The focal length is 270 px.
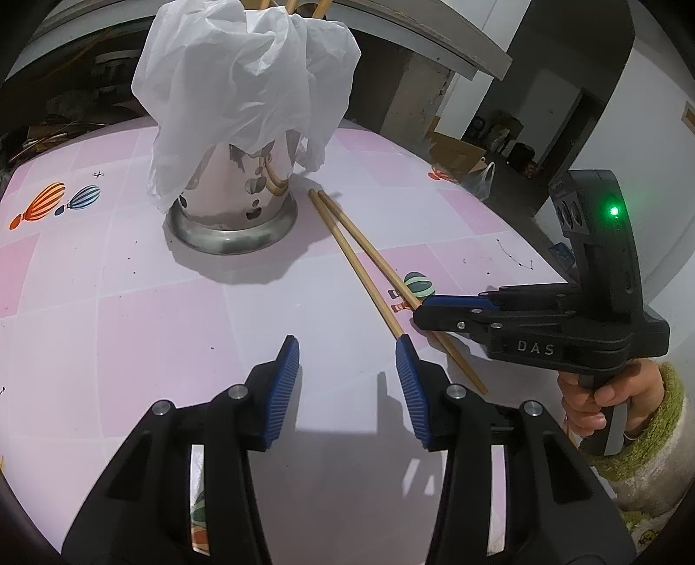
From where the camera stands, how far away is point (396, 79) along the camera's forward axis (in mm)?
414

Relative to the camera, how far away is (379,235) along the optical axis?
255 millimetres

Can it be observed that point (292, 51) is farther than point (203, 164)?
No

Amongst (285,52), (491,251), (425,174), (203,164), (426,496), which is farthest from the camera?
(425,174)

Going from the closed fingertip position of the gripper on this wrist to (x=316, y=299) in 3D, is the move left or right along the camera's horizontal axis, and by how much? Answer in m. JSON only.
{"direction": "left", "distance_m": 0.023}

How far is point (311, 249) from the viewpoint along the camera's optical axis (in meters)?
0.214

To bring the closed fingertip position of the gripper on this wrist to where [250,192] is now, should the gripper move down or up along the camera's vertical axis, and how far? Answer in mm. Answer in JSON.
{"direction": "up", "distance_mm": 91}

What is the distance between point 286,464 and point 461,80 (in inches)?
58.95

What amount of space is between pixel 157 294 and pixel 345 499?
16.9 cm

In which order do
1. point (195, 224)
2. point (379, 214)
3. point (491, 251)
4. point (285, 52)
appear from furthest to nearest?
point (491, 251)
point (379, 214)
point (195, 224)
point (285, 52)

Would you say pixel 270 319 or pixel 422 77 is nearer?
pixel 270 319

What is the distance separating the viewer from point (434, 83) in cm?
43.4

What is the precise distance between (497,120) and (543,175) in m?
1.236

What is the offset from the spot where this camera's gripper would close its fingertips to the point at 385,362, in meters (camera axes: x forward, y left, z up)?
(0.039, -0.024, -0.022)

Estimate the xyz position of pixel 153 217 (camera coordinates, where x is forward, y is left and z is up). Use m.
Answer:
(0.181, 0.169, 0.051)

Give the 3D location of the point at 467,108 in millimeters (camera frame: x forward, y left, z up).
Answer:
(1150, -646, 920)

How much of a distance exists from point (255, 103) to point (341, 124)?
15.94 inches

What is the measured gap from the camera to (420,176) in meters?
0.385

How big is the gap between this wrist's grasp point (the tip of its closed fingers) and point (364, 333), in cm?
5.0

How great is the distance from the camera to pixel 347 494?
4.23 inches

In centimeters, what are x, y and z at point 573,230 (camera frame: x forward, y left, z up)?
(13.0, -14.9, 3.0)

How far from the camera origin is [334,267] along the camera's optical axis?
8.24 inches

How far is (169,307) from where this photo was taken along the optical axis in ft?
0.468

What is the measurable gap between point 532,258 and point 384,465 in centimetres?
37.6

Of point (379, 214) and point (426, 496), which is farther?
point (379, 214)

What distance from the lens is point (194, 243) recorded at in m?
0.176

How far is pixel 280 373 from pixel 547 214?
8.915ft
